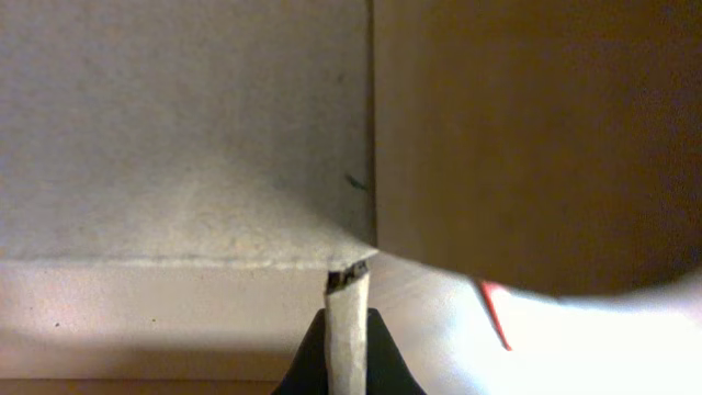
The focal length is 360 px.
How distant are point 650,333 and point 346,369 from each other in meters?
0.548

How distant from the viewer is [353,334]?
0.214 feet

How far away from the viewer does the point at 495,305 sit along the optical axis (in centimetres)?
41.2

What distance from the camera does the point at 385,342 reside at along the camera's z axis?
0.072m

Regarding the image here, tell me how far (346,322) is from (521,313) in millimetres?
418

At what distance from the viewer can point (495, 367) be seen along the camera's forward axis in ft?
1.313

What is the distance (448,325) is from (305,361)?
371 millimetres

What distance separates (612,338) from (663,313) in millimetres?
82

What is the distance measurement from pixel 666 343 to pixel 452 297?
0.951ft

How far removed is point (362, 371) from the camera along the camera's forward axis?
0.209ft

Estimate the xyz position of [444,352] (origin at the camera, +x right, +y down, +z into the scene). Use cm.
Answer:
(10.2, 17.1, 39.4)

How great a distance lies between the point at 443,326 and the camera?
0.398m

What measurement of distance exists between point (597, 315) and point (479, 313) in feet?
0.511

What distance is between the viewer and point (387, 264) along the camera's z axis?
398 millimetres

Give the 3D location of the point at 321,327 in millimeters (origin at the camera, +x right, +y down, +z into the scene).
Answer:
(-7, 28, 77)

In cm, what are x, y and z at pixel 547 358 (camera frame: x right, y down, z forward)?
(22.8, 18.7, 41.3)

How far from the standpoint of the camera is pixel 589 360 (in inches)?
16.57

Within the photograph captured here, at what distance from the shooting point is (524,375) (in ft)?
1.328
